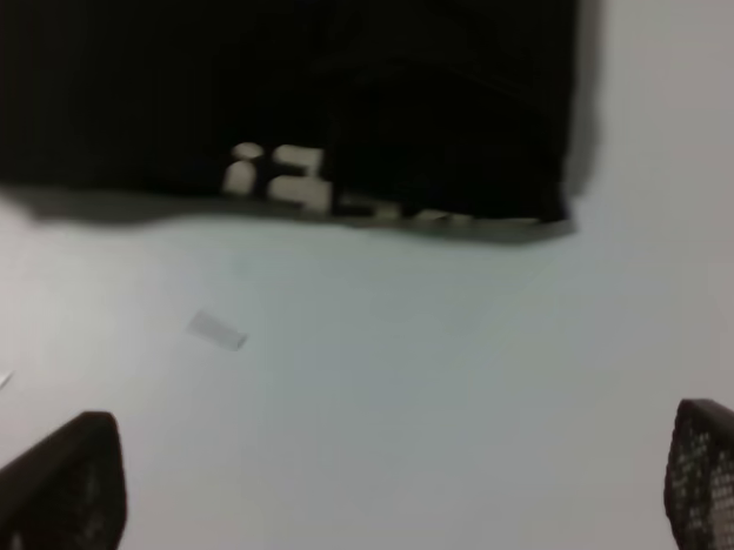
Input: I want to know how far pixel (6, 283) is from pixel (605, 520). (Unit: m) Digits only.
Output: 0.324
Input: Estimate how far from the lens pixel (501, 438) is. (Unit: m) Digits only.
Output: 0.352
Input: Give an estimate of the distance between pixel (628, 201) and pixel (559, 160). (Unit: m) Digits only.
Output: 0.049
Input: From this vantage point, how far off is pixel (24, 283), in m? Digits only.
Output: 0.381
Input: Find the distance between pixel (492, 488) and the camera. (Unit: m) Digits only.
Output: 0.346
